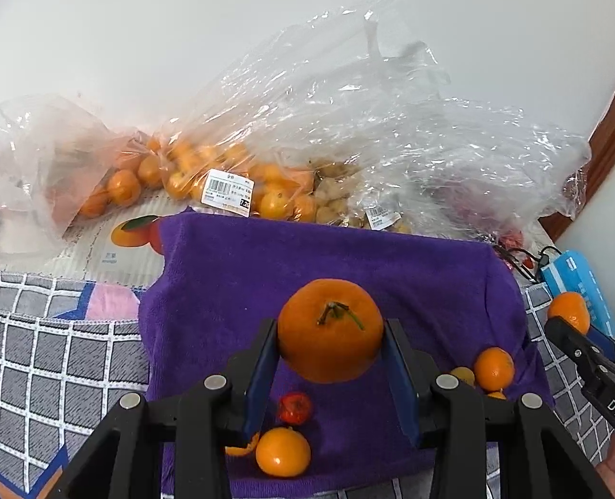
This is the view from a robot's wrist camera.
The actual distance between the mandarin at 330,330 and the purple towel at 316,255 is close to seventeen centimetres.
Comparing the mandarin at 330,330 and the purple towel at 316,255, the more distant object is the purple towel.
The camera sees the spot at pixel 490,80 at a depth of thirty centimetres.
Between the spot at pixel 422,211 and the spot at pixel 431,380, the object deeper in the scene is the spot at pixel 422,211.
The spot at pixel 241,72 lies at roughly twenty-two centimetres from the camera.
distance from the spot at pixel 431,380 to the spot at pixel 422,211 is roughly twenty-three centimetres
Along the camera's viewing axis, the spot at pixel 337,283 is eleven centimetres out.
